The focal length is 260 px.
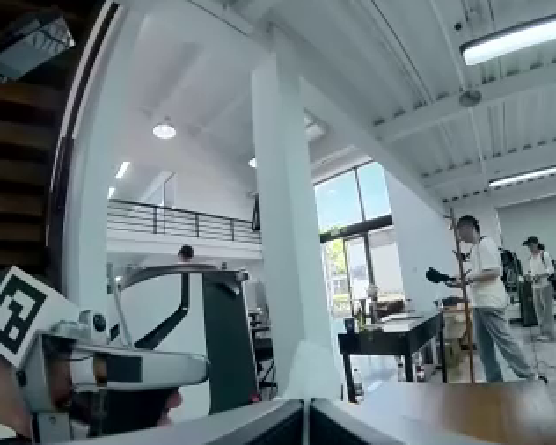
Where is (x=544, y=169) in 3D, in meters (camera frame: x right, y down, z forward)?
(3.718, -0.937, 2.741)

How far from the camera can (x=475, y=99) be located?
173.0 cm

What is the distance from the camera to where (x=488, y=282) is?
1.827m

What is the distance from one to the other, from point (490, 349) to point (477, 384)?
179.0 cm

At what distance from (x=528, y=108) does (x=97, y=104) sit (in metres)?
3.726

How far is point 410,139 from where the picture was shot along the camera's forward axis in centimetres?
304.4

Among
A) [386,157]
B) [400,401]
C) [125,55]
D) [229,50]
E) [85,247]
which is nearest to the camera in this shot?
[400,401]

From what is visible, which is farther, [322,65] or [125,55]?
[322,65]

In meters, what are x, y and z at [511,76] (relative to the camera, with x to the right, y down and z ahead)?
(2.020, -1.427, 1.780)

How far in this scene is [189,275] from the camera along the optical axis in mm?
1315

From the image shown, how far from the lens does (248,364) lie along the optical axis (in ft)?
4.309

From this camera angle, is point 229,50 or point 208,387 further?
point 229,50

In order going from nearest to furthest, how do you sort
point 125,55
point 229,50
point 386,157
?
point 125,55, point 229,50, point 386,157

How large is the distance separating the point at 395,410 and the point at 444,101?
270.3cm

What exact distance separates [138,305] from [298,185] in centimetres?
98.7

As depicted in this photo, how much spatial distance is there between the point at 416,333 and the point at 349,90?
2.083m

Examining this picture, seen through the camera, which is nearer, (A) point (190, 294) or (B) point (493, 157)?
(A) point (190, 294)

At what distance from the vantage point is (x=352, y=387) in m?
1.454

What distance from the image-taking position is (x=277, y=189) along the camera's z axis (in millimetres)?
1374

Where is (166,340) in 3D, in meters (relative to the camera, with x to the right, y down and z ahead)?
(-0.542, 0.539, 1.139)

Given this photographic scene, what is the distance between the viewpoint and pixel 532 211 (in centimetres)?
345.9

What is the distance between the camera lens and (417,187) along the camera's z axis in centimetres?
384.0

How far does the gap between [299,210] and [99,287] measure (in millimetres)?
927
